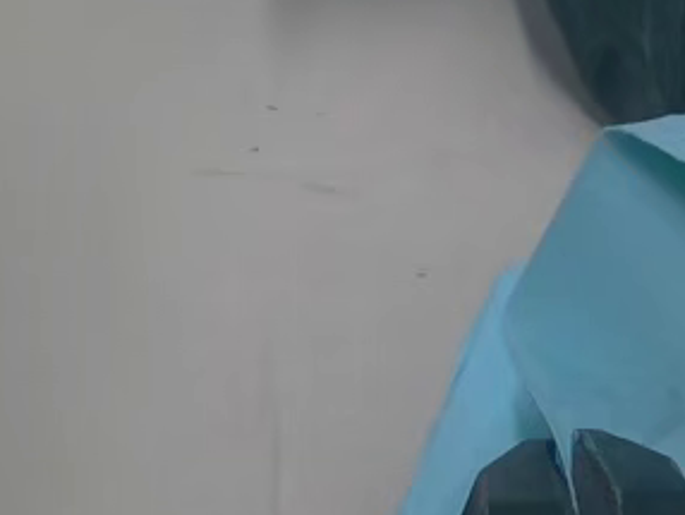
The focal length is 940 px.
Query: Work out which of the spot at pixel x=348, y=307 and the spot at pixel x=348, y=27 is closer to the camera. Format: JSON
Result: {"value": "spot at pixel x=348, y=307"}
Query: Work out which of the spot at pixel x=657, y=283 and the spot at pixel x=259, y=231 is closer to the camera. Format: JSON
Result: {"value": "spot at pixel x=657, y=283"}
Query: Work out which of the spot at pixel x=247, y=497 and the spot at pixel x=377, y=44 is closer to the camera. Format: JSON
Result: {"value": "spot at pixel x=247, y=497"}
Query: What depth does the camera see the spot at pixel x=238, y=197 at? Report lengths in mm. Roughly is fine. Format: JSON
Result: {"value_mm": 149}
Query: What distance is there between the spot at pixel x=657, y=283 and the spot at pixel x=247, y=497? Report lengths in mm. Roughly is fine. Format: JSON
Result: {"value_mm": 59}
